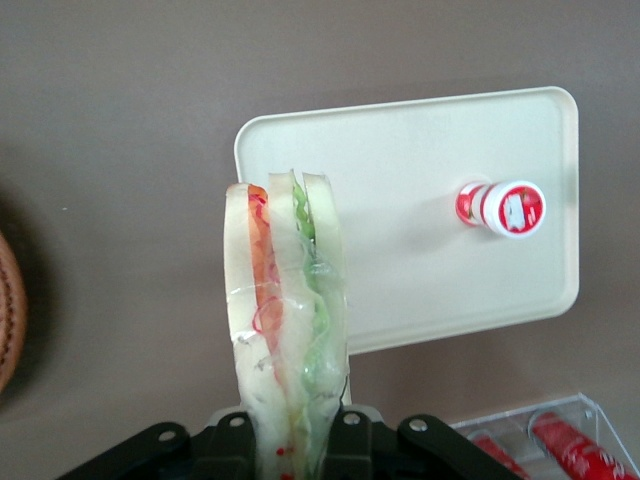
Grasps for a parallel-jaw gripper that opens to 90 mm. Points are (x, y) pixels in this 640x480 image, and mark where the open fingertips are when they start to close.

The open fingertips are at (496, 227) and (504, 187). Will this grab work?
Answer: No

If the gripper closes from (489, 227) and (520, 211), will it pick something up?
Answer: No

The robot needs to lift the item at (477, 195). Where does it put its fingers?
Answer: [[494, 244], [507, 170]]

